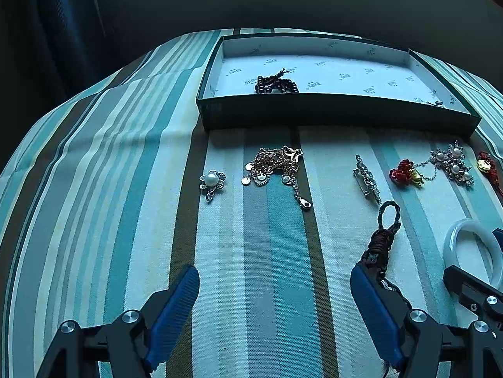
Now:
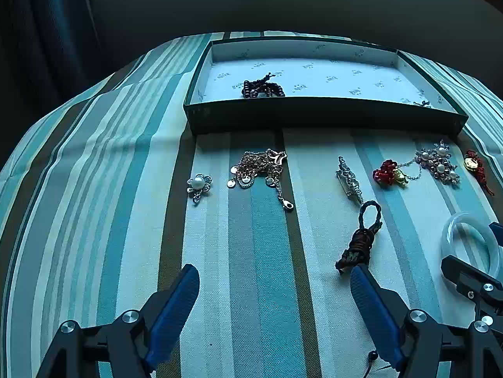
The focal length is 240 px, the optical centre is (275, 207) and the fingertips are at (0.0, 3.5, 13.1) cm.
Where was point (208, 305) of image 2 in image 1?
[222, 304]
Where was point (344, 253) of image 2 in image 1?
[364, 254]
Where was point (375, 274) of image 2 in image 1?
[391, 275]
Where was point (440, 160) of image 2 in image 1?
[454, 161]
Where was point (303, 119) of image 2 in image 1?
[319, 116]
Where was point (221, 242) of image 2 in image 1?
[236, 240]
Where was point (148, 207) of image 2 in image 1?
[159, 204]
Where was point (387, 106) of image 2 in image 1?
[401, 105]
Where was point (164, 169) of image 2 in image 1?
[175, 165]
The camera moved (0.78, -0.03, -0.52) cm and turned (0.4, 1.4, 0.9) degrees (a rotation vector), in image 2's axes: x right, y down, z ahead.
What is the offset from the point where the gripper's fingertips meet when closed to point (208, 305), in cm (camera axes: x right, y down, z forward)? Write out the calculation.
In image 1: (222, 304)
Lens distortion: too large to triangulate
Depth by eye ≈ 13.6 cm
Right of the camera ≈ -4.2 cm
Down from the camera ≈ 6.0 cm
Offset = (right, down, depth) - fingertips = (-4.2, 6.0, 13.6) - (0.0, 3.5, 13.1) = (-4.2, 2.5, 0.5) cm
Between the fingers? no
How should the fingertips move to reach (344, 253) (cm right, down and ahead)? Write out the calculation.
In image 1: (364, 254)
Lens distortion: too large to triangulate
Depth by eye ≈ 14.3 cm
Right of the camera ≈ 4.3 cm
Down from the camera ≈ 2.8 cm
Offset = (right, down, depth) - fingertips = (4.3, 2.8, 14.3) - (0.0, 3.5, 13.1) = (4.3, -0.7, 1.2) cm
Between the fingers? maybe
